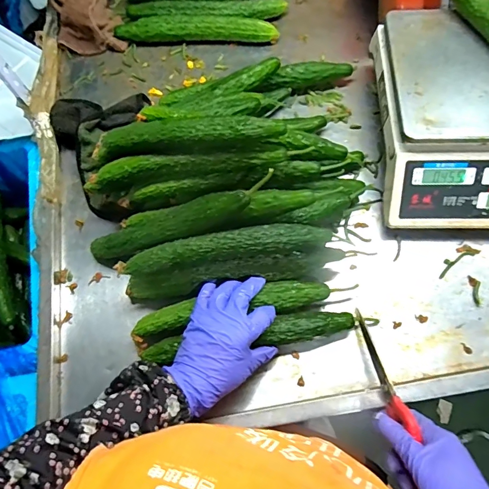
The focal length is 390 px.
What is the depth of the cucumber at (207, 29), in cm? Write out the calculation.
Opposite edges: (114, 29), (278, 31)
Actual size ≈ 28.9 cm
Size in the image = √((278 - 114)² + (31 - 29)²) = 164 px
Distance = focal length × actual size / size in the image = 390 × 28.9 / 164 = 68.7 cm
